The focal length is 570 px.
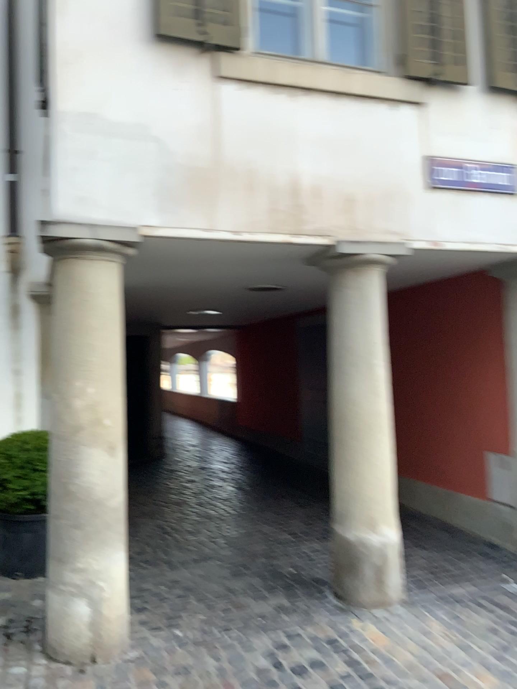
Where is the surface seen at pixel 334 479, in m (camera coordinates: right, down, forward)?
(0.48, 0.89, 3.60)

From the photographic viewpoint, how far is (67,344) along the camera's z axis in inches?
118

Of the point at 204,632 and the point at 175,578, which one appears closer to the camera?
the point at 204,632

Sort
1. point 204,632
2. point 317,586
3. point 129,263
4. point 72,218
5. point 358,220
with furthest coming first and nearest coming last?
point 129,263 > point 317,586 > point 358,220 > point 204,632 > point 72,218

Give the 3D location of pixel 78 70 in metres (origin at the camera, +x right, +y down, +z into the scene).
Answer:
(-0.95, -1.41, 3.03)

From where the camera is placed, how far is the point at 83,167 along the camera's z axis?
9.87ft

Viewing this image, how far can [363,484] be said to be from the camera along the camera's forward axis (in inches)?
138

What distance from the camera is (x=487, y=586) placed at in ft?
12.5

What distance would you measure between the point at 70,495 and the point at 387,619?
1.94 metres

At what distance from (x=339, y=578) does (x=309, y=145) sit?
2662mm

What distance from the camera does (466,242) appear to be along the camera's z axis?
147 inches

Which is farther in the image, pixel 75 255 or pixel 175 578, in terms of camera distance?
pixel 175 578

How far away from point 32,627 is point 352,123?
3.49 meters

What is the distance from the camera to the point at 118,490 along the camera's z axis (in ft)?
9.69

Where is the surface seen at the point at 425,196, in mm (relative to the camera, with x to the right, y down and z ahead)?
(1082, -904, 3693)

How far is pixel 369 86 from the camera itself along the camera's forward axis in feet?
11.8

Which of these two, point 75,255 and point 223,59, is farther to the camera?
point 223,59

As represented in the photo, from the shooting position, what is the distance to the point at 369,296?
11.8ft

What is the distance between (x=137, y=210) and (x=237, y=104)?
0.87 metres

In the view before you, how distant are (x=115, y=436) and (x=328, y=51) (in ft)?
9.07

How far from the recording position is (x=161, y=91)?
125 inches

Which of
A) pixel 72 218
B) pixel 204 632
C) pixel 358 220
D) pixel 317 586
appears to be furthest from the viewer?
pixel 317 586

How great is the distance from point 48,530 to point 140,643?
2.58 feet
